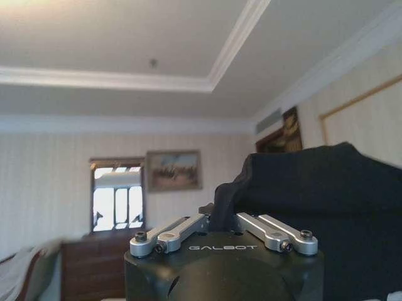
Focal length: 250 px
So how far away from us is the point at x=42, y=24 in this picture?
1.89 m
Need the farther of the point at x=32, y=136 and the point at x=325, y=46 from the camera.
The point at x=32, y=136
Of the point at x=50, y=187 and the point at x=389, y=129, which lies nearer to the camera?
The point at x=389, y=129
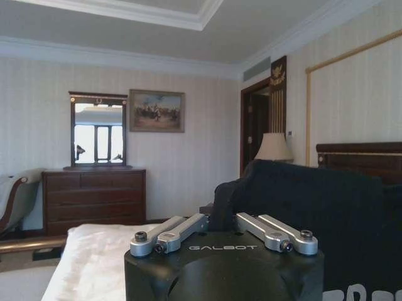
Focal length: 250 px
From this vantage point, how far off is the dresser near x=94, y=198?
2.94 m
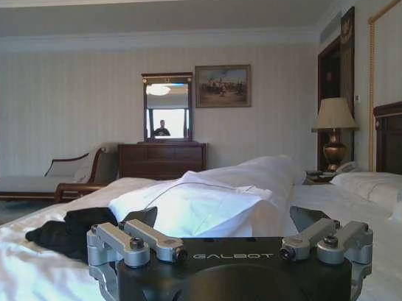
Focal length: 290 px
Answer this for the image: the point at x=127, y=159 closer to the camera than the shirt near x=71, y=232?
Nope
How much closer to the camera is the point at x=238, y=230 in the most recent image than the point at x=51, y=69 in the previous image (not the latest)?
2.45 m
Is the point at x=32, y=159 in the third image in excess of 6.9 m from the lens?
Nope
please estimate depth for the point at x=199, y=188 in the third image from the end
3.68 m
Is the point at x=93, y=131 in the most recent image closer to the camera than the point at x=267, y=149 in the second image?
Nope
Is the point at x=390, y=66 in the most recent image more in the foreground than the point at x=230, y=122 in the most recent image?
Yep
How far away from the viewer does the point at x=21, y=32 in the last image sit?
4.16 m
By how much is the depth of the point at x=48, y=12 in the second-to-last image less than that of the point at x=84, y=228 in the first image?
0.76 m
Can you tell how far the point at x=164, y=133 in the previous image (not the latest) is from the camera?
3.66 m
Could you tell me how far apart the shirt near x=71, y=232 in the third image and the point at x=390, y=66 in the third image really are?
2.46 m
